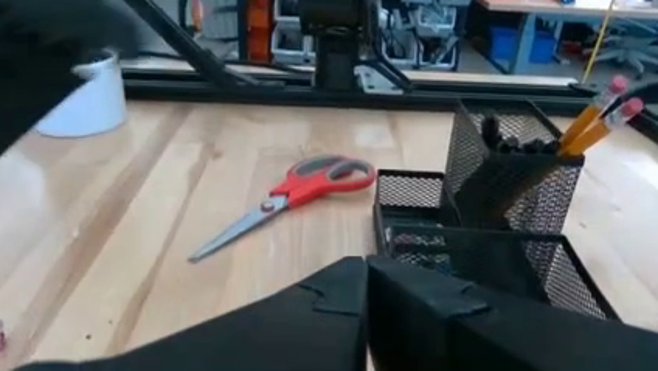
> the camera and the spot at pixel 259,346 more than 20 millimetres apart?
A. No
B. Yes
B. Yes
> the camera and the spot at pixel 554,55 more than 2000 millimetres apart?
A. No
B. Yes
B. Yes
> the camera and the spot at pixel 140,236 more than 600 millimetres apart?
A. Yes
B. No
B. No
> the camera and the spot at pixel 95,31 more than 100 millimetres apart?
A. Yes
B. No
A. Yes
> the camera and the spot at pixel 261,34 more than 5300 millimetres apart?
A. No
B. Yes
A. No
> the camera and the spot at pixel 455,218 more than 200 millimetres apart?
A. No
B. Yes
B. Yes
